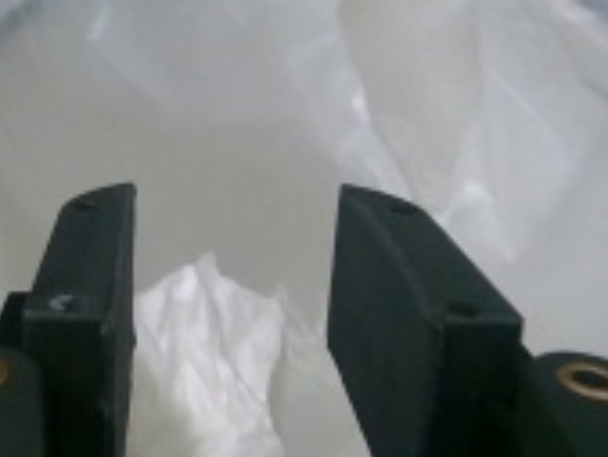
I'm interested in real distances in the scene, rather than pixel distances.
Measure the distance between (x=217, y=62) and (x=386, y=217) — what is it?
174 millimetres

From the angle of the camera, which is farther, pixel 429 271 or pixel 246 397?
pixel 246 397

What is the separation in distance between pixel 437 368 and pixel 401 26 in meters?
0.226

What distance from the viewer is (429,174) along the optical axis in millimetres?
318

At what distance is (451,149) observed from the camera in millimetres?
308

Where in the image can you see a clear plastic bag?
[548, 30]

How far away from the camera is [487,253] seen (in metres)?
0.308

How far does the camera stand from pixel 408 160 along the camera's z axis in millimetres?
318

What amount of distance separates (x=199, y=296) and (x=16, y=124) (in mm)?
95

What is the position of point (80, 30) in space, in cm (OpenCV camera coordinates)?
(-6.8, -6.0, 22.8)

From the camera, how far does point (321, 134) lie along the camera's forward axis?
0.287m

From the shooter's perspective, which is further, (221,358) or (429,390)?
(221,358)

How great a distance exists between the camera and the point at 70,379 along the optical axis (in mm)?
73

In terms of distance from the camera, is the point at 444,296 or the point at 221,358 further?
the point at 221,358

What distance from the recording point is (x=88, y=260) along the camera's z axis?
0.083 metres

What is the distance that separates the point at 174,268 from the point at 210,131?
0.052 meters

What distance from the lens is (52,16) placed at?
0.220 meters

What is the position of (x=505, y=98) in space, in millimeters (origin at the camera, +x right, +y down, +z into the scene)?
(64, -43, 271)

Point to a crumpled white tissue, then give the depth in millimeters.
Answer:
[210,383], 273 millimeters
